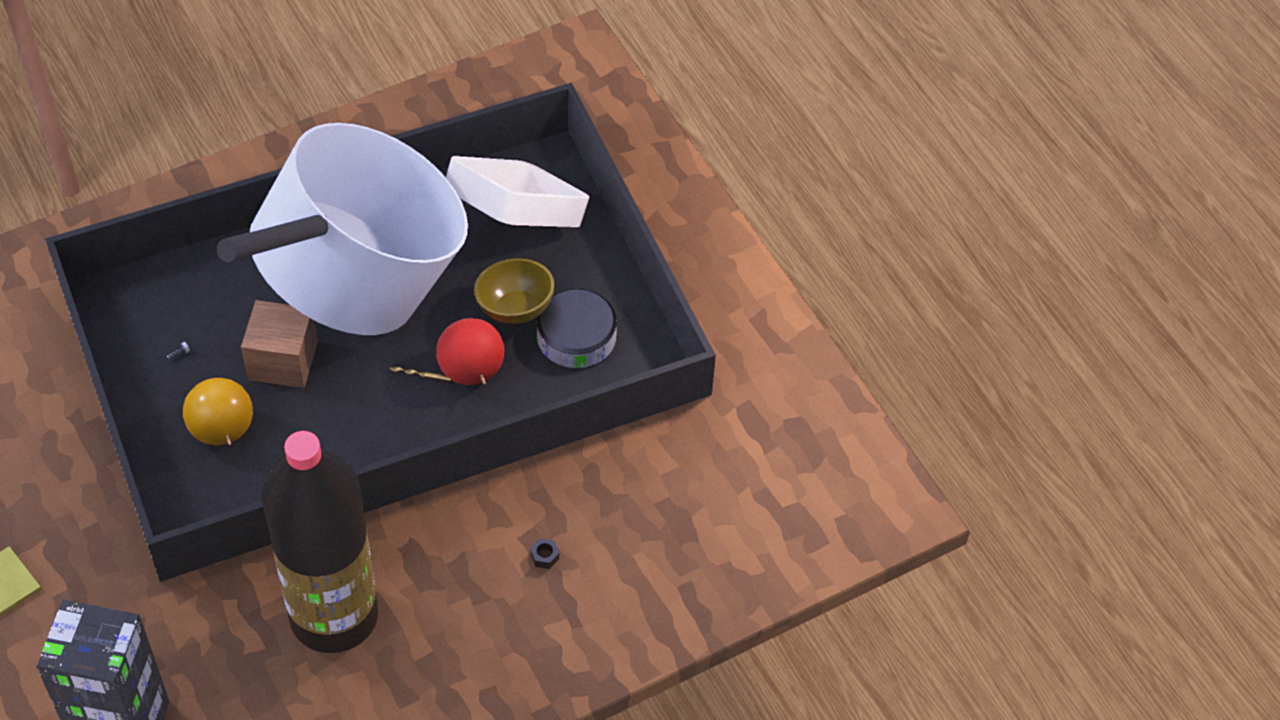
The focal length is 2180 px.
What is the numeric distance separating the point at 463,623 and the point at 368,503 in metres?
0.162

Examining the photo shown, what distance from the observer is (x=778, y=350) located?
7.683ft

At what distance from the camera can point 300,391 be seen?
7.518ft

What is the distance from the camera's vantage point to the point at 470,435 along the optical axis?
7.158 feet

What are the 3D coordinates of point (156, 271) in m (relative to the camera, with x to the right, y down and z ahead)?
(-0.527, -0.096, 2.374)

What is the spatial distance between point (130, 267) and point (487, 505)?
496 millimetres

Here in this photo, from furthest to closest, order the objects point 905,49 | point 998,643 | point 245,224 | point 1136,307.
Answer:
point 905,49 → point 1136,307 → point 998,643 → point 245,224

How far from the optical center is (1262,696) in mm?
2840

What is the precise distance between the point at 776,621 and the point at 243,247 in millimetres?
635

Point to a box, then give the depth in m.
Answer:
[101,666], 1.912 m

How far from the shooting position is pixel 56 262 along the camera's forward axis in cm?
228.8

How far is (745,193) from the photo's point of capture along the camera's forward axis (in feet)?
10.789

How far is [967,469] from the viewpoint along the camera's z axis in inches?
119.03

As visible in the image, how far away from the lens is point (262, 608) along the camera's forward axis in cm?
215.0

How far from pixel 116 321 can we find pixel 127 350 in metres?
0.041

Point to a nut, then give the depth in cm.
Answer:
(544, 546), 219.1 cm

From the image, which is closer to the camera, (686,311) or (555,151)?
(686,311)

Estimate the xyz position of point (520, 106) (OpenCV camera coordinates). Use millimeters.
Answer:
(-134, -283, 2435)

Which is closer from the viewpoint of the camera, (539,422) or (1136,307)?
(539,422)
